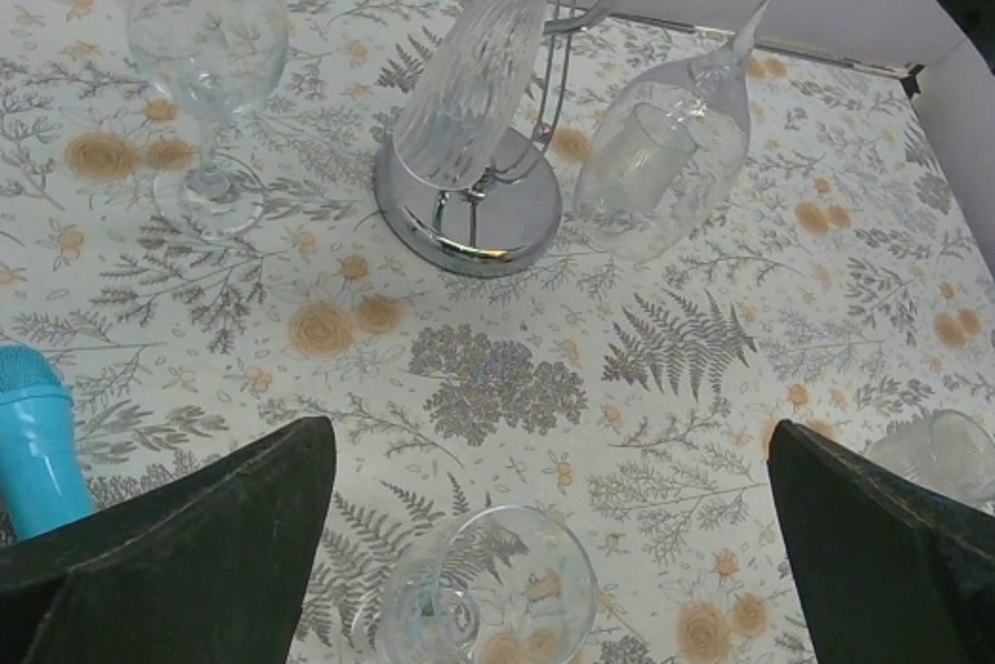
The Euclidean distance from the gripper fingertips to the floral cloth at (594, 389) is 40.5 centimetres.
The gap from the gripper tips to the light blue cylinder is around 33.8 centimetres.
